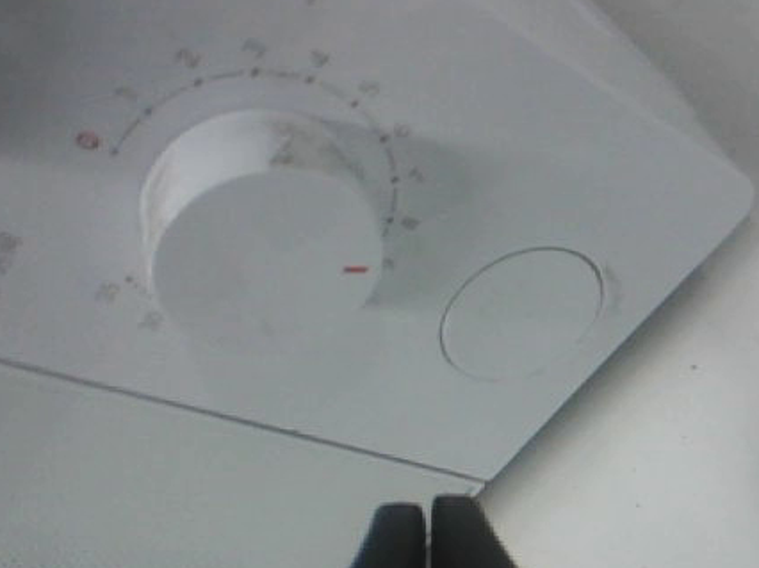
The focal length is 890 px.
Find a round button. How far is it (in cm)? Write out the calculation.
Pixel: (526, 312)
Opposite edges: (465, 371), (580, 256)
Span in pixels = sqrt((580 - 465)^2 + (371 - 256)^2) = 163 px
True span ≈ 3.4 cm
Depth = focal length * true span / span in pixels = 890 * 3.4 / 163 = 18.6 cm
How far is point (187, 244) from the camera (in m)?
0.131
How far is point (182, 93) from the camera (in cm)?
13.3
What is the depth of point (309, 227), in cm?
13.5
